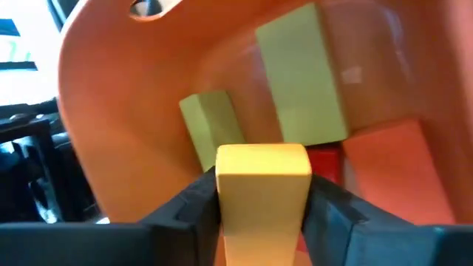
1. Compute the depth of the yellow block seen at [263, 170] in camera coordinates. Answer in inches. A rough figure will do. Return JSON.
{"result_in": 3}
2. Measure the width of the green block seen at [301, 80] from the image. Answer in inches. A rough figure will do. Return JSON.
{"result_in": 1}
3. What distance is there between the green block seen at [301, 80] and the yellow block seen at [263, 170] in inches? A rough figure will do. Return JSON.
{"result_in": 2}
